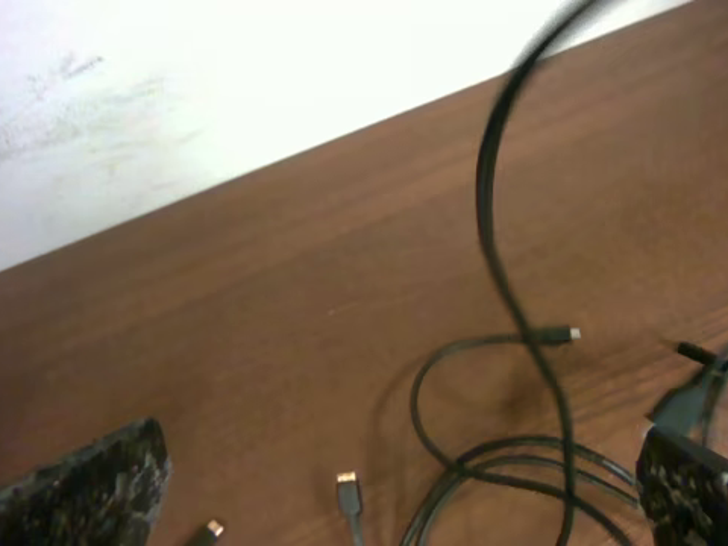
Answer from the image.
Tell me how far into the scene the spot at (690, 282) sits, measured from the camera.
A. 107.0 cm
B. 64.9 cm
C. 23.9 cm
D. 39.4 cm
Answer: D.
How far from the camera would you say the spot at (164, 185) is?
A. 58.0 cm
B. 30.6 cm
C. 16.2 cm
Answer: A.
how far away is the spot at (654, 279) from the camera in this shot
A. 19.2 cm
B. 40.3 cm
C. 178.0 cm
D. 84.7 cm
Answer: B.
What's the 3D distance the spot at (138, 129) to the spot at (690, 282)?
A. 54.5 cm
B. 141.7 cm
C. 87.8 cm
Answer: A.
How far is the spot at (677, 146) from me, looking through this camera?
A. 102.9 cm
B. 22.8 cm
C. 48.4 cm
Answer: C.
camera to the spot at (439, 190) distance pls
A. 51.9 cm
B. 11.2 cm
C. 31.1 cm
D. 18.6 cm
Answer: A.
